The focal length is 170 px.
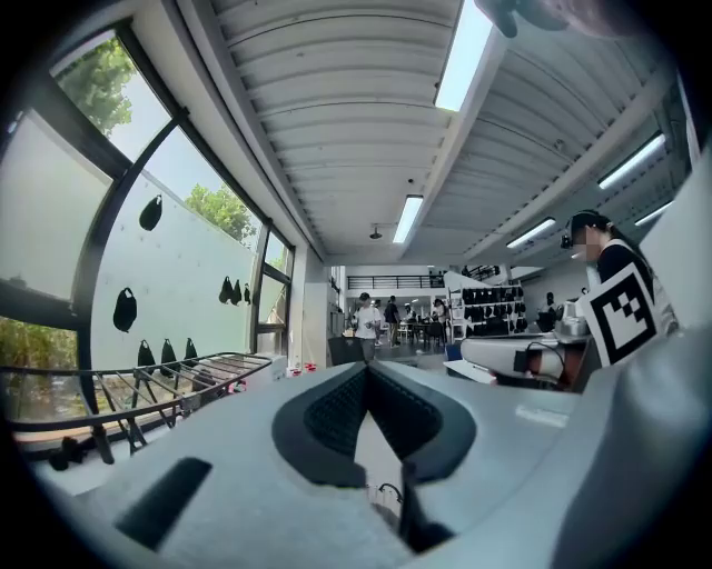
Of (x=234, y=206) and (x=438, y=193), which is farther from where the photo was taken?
(x=438, y=193)

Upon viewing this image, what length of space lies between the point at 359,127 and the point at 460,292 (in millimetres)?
3824

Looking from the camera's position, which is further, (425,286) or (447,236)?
(425,286)

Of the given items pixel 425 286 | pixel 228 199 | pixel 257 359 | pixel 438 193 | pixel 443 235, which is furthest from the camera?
pixel 425 286

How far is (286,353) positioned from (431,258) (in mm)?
3800

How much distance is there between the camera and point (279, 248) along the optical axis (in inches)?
103.68

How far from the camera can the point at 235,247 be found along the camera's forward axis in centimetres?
156.0

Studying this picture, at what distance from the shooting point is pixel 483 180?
1.734 metres

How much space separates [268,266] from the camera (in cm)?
216.2

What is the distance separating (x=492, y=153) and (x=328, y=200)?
85.28 inches

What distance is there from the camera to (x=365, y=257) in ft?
13.315

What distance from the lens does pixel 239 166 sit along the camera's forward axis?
120.9 cm

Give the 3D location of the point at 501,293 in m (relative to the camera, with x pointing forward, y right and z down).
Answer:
(3.385, 3.384, 0.306)

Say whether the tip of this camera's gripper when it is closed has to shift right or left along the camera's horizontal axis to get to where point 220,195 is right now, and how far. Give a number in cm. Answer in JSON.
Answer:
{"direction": "left", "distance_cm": 140.0}

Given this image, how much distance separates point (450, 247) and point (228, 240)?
13.992 ft

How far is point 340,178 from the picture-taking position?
186.4 centimetres

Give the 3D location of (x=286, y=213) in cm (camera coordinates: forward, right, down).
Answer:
(208.9, -101.9, -92.1)

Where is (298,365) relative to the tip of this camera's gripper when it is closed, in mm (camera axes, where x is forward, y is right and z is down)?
(2401, -1040, 1332)

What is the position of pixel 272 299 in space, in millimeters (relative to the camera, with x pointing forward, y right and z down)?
(2368, -1355, 276)

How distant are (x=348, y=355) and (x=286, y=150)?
2.517m

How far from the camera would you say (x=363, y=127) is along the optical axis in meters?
1.226

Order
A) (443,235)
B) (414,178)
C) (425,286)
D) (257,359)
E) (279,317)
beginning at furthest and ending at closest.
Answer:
(425,286) → (443,235) → (279,317) → (414,178) → (257,359)

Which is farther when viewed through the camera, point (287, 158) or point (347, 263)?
point (347, 263)

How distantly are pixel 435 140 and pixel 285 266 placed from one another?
9.246 feet

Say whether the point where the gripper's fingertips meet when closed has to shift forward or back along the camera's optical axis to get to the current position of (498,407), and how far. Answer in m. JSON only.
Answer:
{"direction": "back", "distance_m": 0.062}

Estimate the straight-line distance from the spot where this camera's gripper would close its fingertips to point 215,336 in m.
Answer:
1.854

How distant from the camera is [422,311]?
4.986 metres
